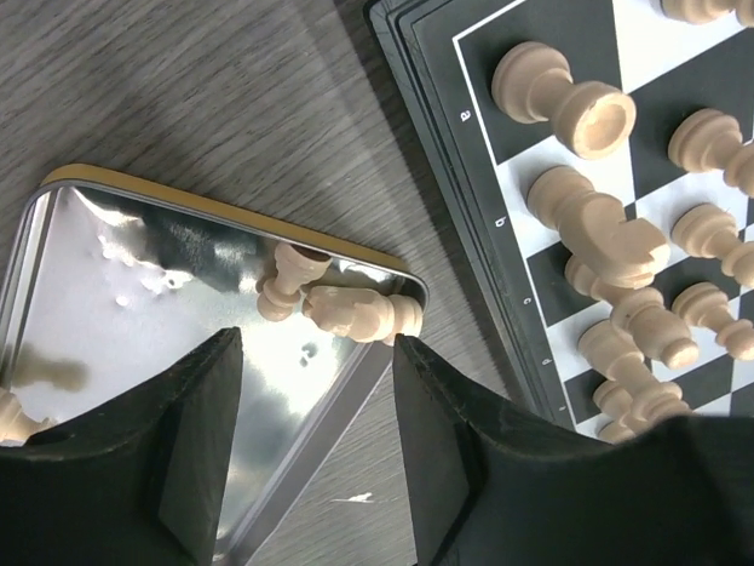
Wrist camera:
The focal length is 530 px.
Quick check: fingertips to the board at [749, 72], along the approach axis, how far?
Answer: 4.3cm.
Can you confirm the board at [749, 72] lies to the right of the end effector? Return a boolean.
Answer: True
